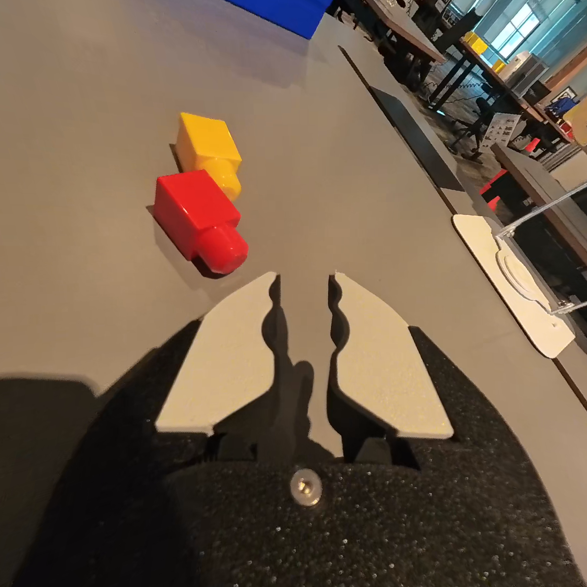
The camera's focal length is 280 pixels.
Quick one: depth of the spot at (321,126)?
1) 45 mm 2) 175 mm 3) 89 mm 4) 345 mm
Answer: 4
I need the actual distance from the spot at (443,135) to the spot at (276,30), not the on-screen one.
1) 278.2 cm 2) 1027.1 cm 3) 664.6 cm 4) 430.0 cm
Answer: 4
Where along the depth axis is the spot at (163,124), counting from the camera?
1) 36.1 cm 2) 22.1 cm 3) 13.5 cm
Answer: 2
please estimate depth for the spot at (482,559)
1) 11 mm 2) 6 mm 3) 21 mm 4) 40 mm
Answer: 4
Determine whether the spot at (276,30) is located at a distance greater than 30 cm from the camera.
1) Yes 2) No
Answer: 1
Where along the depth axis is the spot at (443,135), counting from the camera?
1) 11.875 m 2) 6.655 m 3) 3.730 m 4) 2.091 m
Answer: 3
